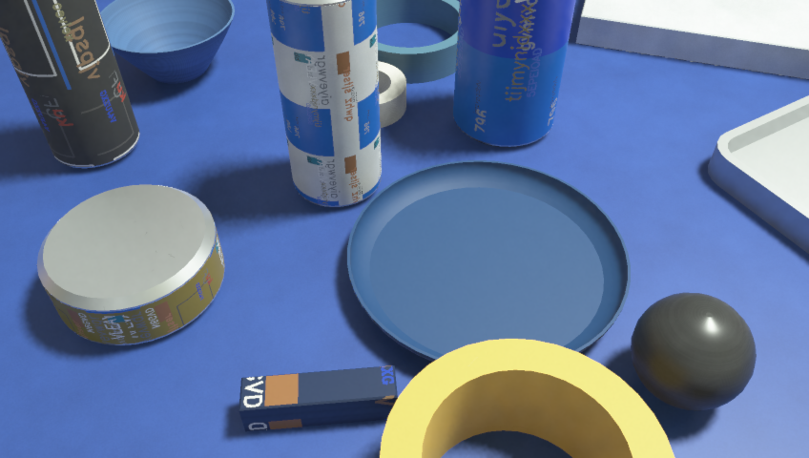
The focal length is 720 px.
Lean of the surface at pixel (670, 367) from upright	26°
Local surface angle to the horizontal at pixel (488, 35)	90°
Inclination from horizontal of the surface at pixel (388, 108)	90°
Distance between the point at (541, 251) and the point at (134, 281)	0.207 metres
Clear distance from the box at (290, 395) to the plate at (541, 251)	0.014 metres
